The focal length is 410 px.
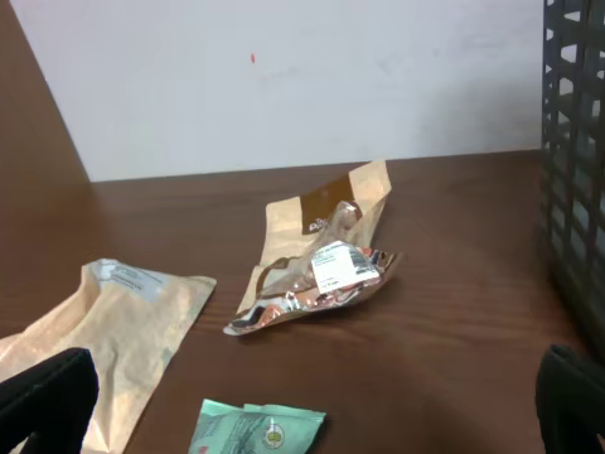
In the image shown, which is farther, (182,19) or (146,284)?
(182,19)

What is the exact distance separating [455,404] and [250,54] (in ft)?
1.642

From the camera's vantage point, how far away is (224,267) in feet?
1.447

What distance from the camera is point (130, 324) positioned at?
343 mm

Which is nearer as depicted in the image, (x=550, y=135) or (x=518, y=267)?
(x=550, y=135)

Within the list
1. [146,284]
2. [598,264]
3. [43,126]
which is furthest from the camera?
[43,126]

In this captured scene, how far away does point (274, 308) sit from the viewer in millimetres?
334

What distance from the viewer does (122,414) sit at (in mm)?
292

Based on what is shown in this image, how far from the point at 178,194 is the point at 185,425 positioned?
16.04 inches

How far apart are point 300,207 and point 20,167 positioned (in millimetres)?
435

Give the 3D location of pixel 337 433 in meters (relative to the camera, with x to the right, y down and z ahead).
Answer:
(0.022, 0.133, 0.263)

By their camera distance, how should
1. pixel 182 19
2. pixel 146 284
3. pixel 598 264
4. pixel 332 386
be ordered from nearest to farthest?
pixel 598 264
pixel 332 386
pixel 146 284
pixel 182 19

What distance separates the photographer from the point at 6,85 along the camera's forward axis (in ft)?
1.881

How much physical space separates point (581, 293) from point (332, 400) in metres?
0.189

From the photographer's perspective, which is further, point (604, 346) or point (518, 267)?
point (518, 267)

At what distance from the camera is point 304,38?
0.549m

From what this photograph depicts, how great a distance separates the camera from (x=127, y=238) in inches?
20.92

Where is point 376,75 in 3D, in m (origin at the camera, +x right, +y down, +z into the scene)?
(0.100, -0.207, 0.559)

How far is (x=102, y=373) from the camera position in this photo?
30.9 cm

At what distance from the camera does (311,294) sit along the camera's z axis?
330mm

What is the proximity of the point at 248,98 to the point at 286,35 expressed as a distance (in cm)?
10.5

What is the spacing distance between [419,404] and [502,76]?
0.446 metres

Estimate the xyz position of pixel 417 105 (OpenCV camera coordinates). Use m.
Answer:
(0.159, -0.168, 0.571)
